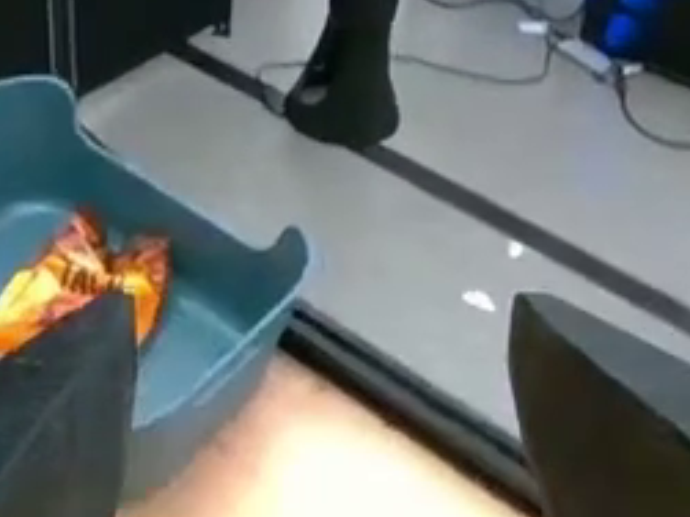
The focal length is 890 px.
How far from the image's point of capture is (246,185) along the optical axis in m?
1.82

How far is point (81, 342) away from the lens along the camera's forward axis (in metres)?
0.09

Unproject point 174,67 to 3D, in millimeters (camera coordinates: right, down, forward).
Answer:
(-411, -459, 2071)

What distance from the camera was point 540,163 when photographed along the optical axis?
2040 millimetres

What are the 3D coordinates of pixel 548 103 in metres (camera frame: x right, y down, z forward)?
(0.491, -0.385, 2.219)

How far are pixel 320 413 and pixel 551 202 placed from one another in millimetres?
1595

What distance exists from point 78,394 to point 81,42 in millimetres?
1860

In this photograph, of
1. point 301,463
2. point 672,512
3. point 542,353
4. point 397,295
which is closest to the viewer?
point 672,512

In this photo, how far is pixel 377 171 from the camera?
191.8cm

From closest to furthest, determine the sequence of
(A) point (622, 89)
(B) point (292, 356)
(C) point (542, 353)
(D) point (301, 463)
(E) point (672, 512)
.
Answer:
(E) point (672, 512) < (C) point (542, 353) < (D) point (301, 463) < (B) point (292, 356) < (A) point (622, 89)

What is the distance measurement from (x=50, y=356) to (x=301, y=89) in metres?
1.91

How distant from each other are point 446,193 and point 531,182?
0.675 ft

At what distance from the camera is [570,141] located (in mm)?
2120

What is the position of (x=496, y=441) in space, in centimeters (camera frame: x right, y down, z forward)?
(6.7, 8.2, 42.3)

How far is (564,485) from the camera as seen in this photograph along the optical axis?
97mm

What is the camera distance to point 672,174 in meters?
2.10

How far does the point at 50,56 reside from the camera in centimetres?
174.8

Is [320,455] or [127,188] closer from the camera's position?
[320,455]

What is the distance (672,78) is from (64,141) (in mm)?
2205

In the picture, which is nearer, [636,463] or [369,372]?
[636,463]

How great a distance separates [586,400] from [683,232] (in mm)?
1980

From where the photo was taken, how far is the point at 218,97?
6.620 feet

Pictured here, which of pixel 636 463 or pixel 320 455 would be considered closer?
pixel 636 463
